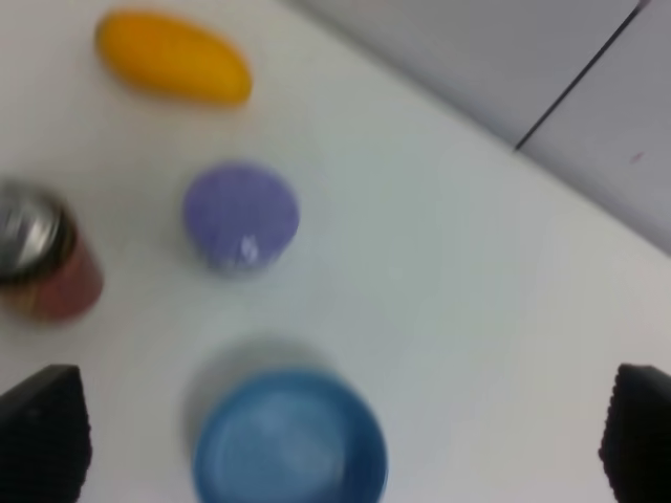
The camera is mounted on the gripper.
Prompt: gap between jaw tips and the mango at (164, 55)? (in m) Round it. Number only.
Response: 0.38

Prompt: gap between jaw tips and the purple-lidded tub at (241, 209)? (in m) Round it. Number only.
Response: 0.30

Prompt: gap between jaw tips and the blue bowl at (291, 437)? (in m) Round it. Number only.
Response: 0.30

